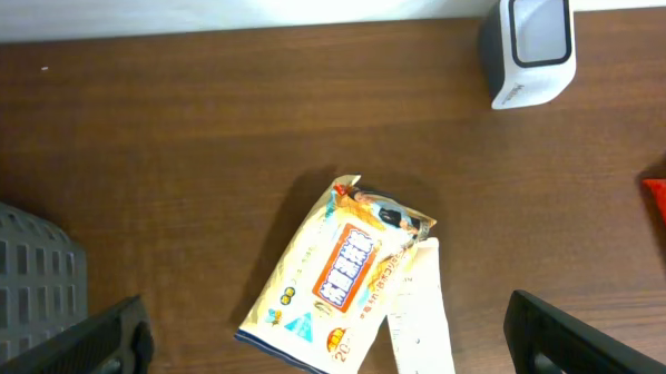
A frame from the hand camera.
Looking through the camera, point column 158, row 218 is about 416mm away.
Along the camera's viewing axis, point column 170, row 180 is 427mm out.
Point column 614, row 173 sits 453mm from the camera.
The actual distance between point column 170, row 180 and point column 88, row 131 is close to 123mm.
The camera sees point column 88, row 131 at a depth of 436mm.
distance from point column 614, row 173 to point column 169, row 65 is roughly 581mm
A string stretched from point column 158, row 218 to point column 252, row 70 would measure 216mm.
